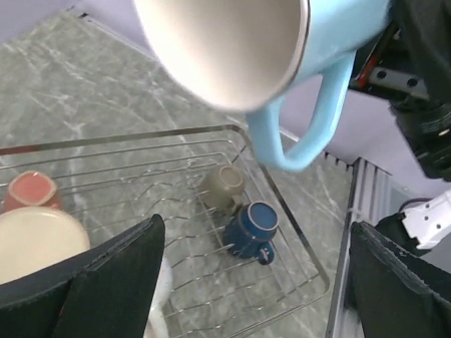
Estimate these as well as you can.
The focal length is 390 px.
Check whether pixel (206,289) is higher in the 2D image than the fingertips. No.
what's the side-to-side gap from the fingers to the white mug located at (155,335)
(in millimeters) Estimate: 123 mm left.
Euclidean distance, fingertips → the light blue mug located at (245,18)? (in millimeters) Looks like 75 mm.
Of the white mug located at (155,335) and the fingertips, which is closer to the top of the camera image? The fingertips are nearer the top of the camera image than the white mug located at (155,335).
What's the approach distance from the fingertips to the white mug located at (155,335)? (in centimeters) 6.1 cm.
